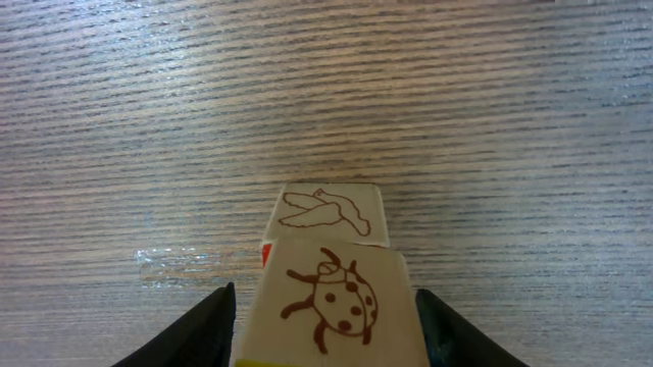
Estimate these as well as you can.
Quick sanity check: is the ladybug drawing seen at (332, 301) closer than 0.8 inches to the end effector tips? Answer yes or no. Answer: no
